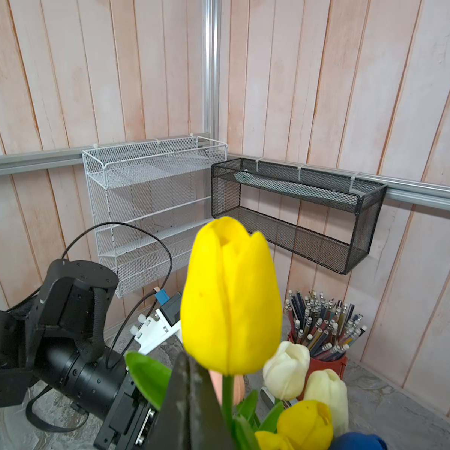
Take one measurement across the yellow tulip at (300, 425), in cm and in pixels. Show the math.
True span ≈ 3.8 cm
Endpoints: (277, 425), (332, 425)
Span in the image = 332 - 277 = 55 px
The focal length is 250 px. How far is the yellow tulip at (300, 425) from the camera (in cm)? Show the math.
Depth = focal length × true span / span in the image = 250 × 3.8 / 55 = 17.3 cm
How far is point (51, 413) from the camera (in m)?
0.493
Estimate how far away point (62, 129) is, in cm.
54.7
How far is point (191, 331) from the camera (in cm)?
6.7
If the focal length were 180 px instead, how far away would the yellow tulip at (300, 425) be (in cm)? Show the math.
Depth = focal length × true span / span in the image = 180 × 3.8 / 55 = 12.4 cm
